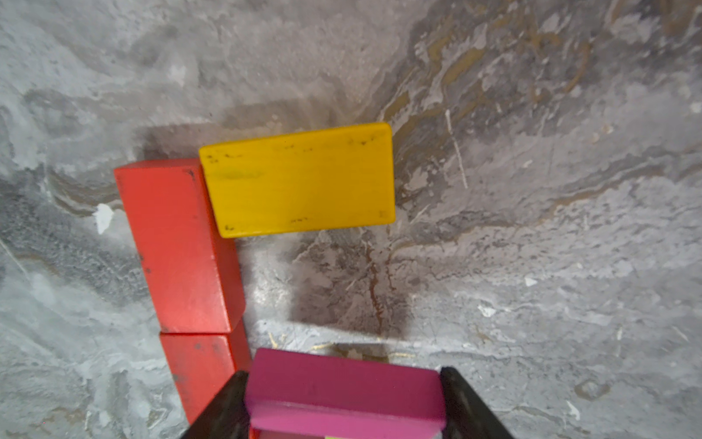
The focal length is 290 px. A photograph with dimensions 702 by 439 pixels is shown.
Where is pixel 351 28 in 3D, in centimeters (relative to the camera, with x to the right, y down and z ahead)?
(0.0, -5.5, 8.9)

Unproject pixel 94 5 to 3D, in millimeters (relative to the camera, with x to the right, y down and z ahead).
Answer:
(-80, -62, 90)

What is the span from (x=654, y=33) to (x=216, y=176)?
137 millimetres

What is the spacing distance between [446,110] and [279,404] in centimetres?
9.7

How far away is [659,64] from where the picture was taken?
3.53 inches

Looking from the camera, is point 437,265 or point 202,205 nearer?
point 202,205

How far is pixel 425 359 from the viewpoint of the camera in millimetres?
130

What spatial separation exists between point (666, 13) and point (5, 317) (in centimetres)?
27.4

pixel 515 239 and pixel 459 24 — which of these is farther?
pixel 515 239

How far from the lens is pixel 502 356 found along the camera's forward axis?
12.7 centimetres

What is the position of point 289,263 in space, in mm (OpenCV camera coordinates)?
(-25, 16, 117)

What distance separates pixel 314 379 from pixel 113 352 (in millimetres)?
117

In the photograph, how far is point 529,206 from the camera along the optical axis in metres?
0.10

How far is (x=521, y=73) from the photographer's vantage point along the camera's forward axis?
92 millimetres

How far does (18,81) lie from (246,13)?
0.08 m

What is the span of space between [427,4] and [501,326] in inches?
4.49

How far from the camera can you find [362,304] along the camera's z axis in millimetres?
122

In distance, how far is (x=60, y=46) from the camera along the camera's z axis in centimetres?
9.4

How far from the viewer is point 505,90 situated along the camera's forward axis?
93 millimetres

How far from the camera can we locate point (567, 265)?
11.2 cm
